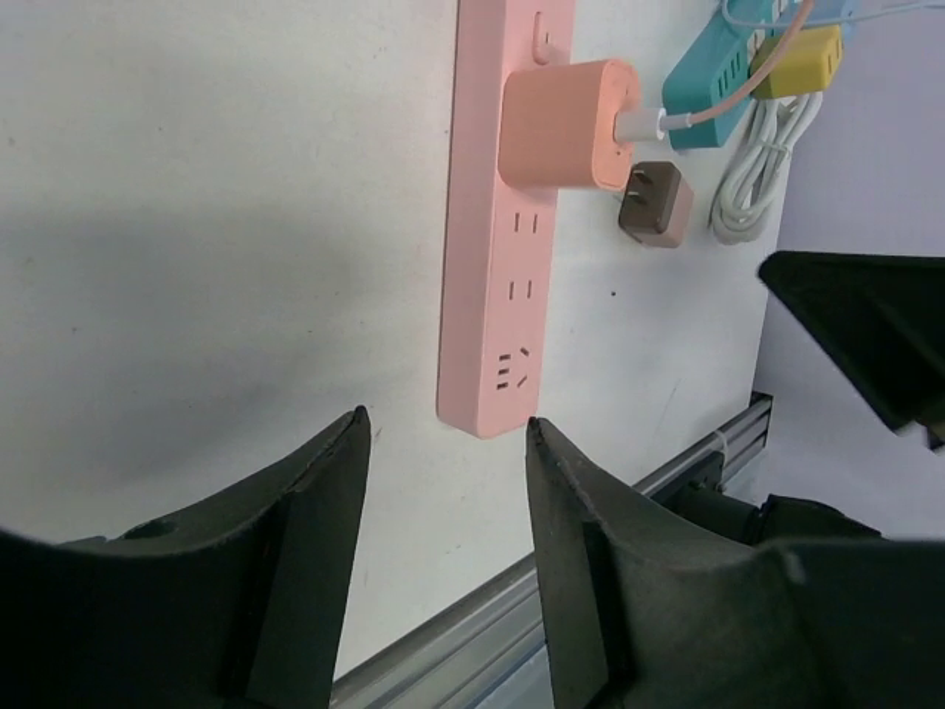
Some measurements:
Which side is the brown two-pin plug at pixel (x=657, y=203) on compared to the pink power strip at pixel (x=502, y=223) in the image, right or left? Right.
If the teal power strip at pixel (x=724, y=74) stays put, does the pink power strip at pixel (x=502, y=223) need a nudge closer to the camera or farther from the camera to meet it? Farther.
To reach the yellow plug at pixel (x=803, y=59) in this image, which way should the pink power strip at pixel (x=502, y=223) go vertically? Up.
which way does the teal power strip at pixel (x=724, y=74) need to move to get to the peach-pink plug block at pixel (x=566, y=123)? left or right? Left.
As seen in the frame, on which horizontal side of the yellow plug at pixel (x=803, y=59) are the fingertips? Left.
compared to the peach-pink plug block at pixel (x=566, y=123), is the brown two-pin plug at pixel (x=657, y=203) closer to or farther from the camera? Farther.
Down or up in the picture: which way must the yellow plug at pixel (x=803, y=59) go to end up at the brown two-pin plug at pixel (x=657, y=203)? Down.
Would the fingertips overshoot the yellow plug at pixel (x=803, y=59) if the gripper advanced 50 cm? Yep.
